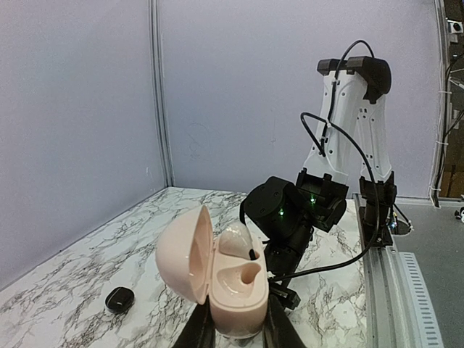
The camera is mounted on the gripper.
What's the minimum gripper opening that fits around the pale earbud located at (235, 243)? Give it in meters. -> 0.013 m
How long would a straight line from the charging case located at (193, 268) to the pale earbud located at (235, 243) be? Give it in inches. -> 0.9 in
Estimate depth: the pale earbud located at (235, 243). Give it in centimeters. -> 9.3 cm
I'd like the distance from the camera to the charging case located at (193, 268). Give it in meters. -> 0.075 m
